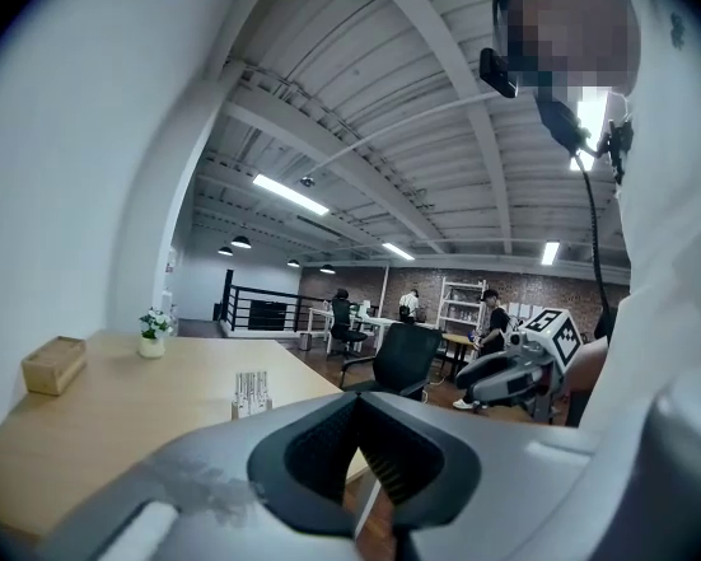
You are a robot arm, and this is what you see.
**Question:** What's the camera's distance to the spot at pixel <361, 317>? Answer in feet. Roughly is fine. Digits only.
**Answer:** 12

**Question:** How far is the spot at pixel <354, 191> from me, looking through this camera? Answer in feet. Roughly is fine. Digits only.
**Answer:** 10

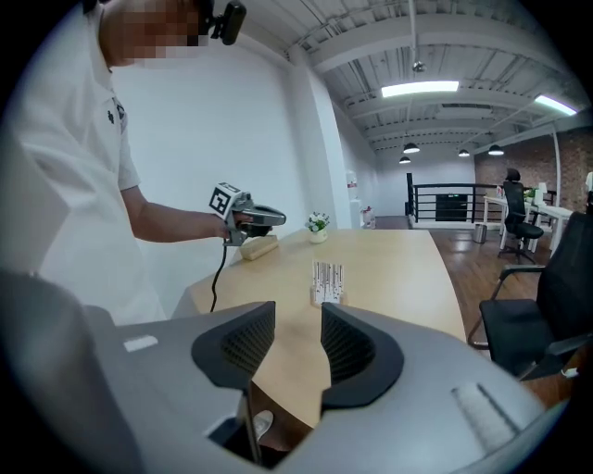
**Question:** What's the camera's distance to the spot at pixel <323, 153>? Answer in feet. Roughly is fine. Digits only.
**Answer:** 4

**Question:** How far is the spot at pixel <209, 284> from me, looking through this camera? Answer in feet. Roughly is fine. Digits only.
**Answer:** 2

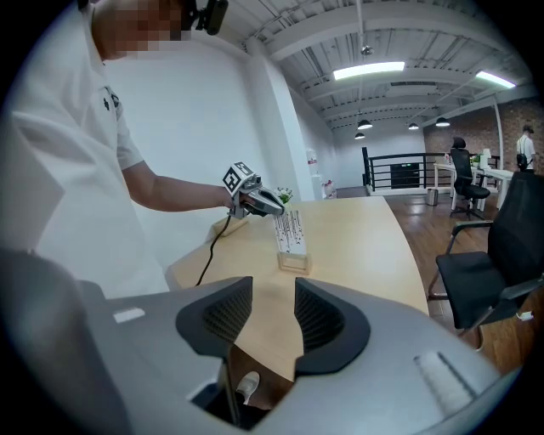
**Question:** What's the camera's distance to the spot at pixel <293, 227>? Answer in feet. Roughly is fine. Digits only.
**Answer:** 1

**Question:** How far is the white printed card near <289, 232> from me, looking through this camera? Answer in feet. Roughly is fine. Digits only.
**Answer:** 1

